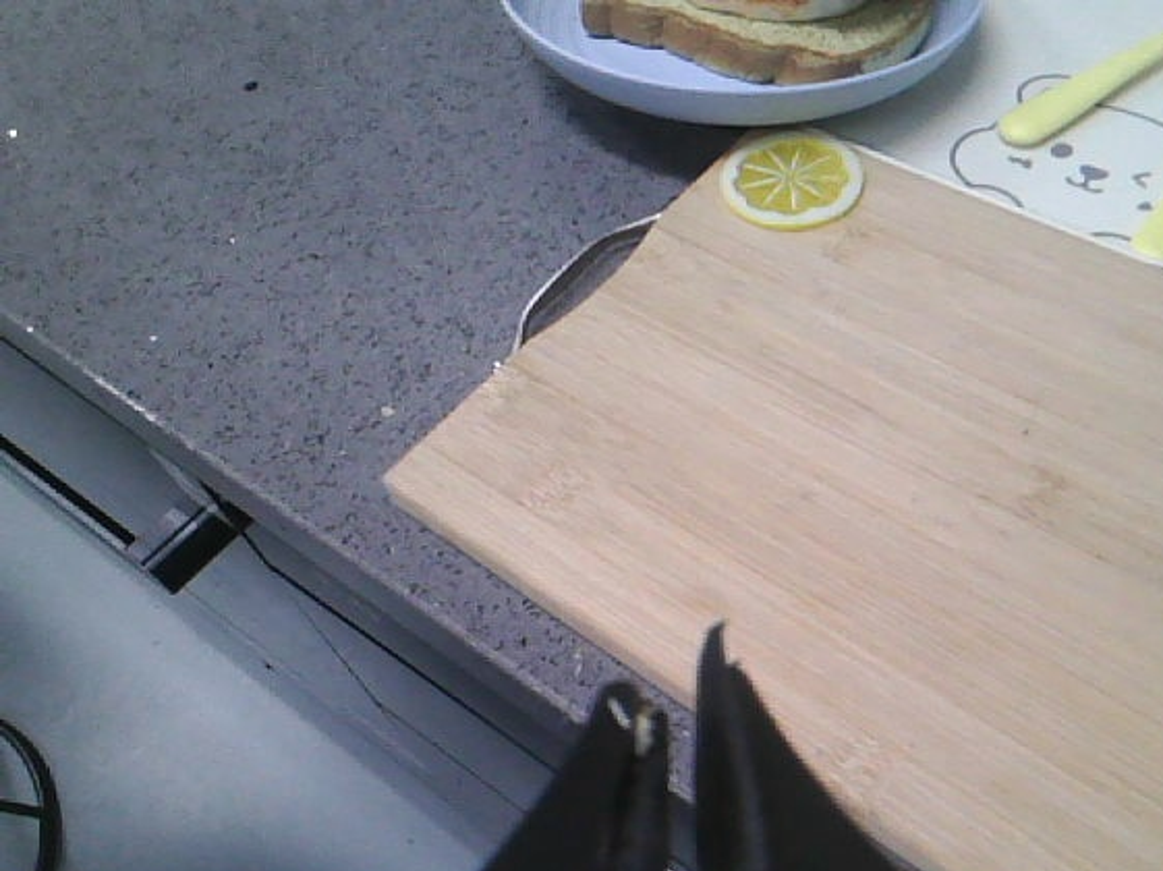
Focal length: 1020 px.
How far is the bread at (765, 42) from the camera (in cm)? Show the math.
Real size ≈ 12.9 cm
Opposite edges: (629, 42), (919, 42)
Apparent size = 919 - 629 = 290 px
Depth = focal length * real size / apparent size = 1020 * 12.9 / 290 = 45.4 cm
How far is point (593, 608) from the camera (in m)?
0.320
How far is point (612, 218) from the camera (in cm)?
43.7
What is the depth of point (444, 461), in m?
0.351
